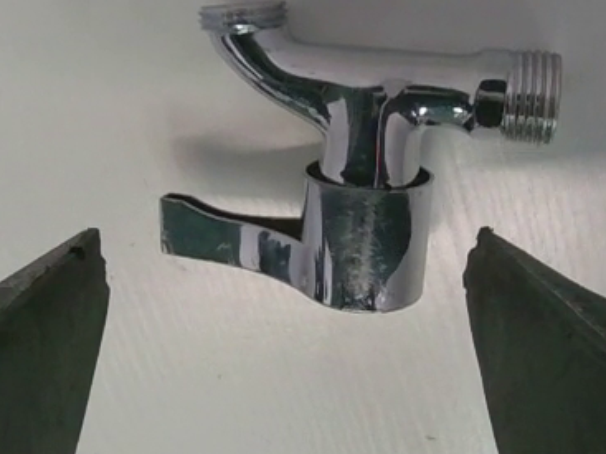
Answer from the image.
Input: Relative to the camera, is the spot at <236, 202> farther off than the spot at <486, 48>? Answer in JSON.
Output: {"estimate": true}
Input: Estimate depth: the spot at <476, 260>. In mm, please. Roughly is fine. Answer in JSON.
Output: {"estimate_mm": 143}
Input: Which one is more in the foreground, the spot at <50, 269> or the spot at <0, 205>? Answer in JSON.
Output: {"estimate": "spot at <50, 269>"}
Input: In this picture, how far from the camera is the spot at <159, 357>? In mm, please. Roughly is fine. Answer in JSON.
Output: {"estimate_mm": 228}
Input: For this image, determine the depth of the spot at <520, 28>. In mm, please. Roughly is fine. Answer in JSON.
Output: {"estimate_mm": 149}
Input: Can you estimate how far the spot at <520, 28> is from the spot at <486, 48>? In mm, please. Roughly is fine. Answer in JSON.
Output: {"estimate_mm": 8}
